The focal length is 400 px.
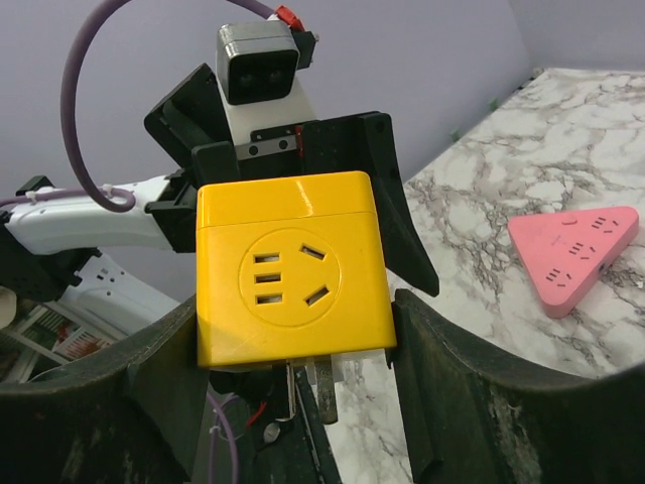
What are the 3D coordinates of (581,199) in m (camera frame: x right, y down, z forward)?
(0.346, -0.062, 0.530)

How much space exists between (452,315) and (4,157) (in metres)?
0.736

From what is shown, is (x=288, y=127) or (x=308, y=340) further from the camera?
(x=288, y=127)

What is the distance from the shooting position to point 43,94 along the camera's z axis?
613 millimetres

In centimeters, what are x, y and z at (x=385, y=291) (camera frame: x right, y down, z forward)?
(1.8, 1.4, 11.8)

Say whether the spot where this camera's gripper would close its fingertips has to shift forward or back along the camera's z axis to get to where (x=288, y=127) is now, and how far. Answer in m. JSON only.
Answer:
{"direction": "forward", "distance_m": 0.104}

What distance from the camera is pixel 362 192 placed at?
128mm

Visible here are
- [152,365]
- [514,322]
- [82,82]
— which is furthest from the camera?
[82,82]

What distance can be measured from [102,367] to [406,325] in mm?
79

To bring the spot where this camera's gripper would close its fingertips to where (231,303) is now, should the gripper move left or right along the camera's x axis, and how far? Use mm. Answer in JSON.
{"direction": "left", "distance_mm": 22}

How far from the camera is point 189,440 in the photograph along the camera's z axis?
0.104m

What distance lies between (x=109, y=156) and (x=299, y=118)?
0.560 m

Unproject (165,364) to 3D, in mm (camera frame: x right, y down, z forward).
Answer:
(-37, 27, 90)

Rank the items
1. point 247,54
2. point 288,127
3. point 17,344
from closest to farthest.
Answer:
point 247,54 → point 288,127 → point 17,344

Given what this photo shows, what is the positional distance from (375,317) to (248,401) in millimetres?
584

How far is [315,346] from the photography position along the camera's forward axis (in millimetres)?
112

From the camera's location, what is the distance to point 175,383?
0.313ft

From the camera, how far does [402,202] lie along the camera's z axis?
0.825 feet

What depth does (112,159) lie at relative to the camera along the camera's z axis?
26.95 inches

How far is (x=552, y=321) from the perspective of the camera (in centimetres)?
44.4

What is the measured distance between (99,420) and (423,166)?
87.5 centimetres

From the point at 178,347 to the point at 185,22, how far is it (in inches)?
27.03

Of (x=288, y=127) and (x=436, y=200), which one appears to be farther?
(x=436, y=200)

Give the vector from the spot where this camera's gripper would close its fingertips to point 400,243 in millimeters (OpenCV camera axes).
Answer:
(52, -20, 96)

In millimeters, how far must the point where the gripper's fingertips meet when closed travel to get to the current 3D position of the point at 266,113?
145

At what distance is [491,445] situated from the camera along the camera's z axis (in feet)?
0.198

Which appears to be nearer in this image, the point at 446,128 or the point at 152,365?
the point at 152,365
